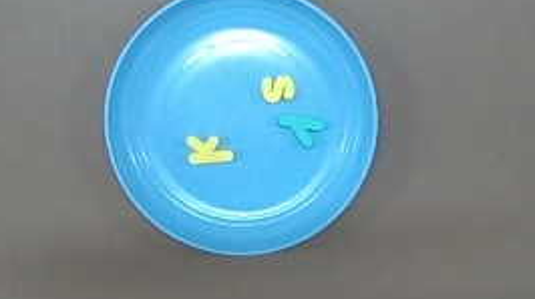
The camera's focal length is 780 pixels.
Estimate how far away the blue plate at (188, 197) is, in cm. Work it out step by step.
True span ≈ 19.9 cm
Edge pixels: (104, 108), (377, 131)
Span in the image = sqrt((377 - 104)^2 + (131 - 108)^2) = 274 px
Depth = focal length * true span / span in the image = 780 * 19.9 / 274 = 56.6 cm
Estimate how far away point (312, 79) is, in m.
0.580
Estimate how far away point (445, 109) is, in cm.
59.1
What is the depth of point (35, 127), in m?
0.590
